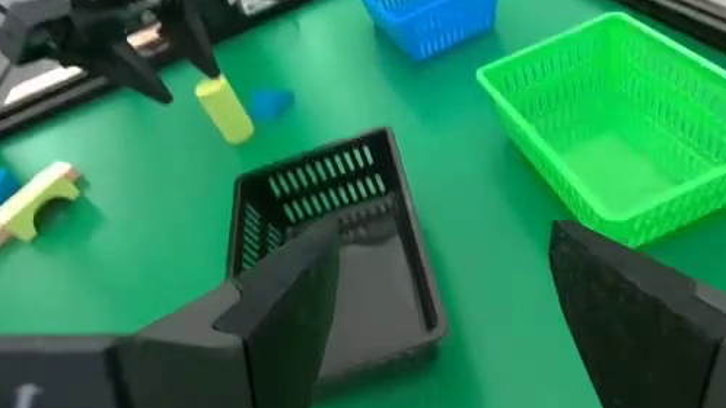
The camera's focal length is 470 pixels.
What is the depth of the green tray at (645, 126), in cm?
29.2
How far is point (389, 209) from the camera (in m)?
0.32
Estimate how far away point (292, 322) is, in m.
0.07
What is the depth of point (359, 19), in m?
0.55
